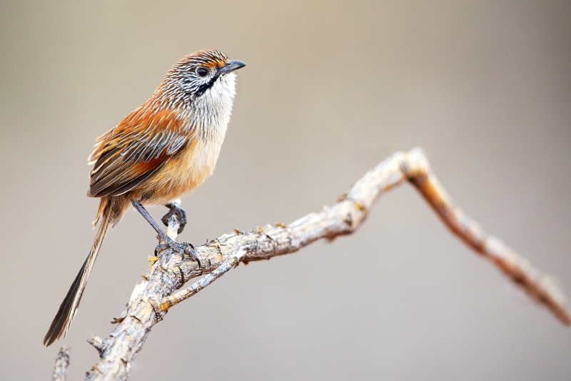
- the bird at [157, 159] span across (m): 0.050
- the bird at [157, 159] overall length (m): 0.165
- the bird at [157, 159] distance to camera (m): 0.308
